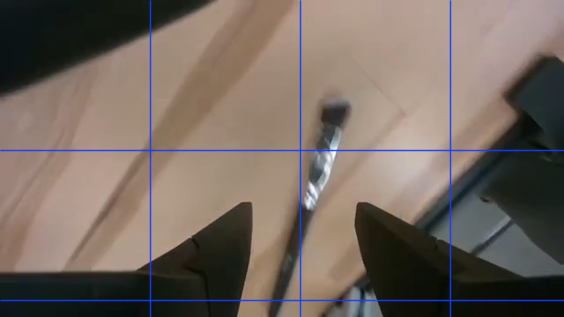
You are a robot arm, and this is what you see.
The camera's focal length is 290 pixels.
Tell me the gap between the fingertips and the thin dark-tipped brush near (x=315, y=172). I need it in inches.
1.2

